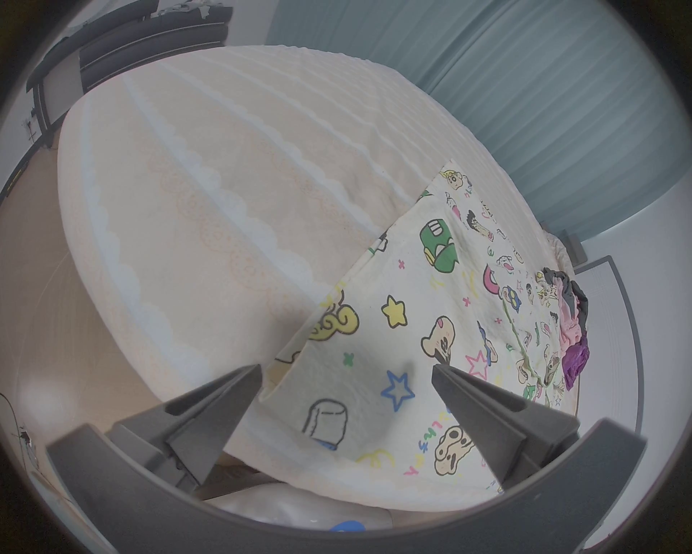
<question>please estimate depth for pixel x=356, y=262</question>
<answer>I'd estimate 13 centimeters.</answer>
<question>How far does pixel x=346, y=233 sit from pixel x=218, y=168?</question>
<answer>Around 11 centimeters.</answer>
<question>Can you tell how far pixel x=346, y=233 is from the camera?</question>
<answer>Somewhere near 14 centimeters.</answer>
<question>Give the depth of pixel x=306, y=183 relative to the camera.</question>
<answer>14 centimeters or so.</answer>
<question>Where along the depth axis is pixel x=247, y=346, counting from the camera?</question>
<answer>About 8 centimeters.</answer>
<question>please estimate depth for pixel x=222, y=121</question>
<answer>It's roughly 12 centimeters from the lens.</answer>
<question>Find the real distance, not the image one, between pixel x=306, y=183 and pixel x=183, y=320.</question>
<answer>Close to 12 centimeters.</answer>
